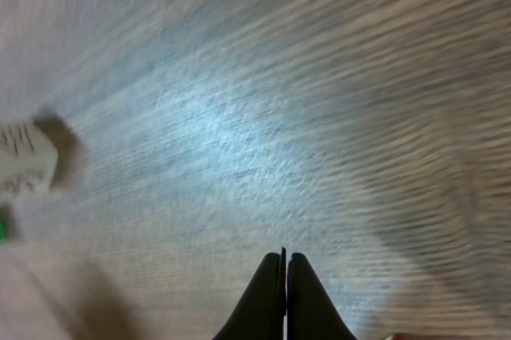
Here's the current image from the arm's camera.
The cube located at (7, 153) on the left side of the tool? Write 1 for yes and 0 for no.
1
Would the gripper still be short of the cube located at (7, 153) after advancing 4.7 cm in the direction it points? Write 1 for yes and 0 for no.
1
